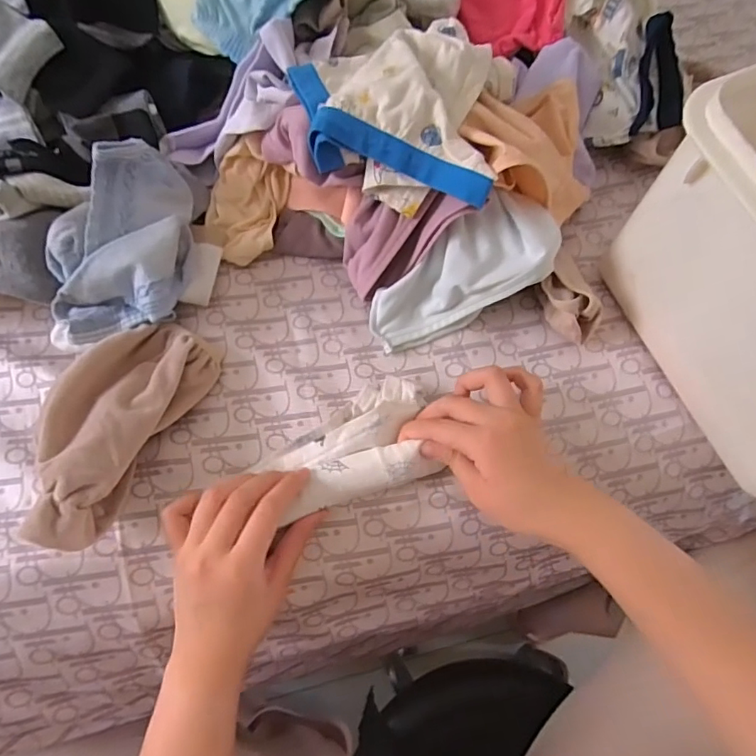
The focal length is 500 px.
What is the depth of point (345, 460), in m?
0.374
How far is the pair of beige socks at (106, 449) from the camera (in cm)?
37.4
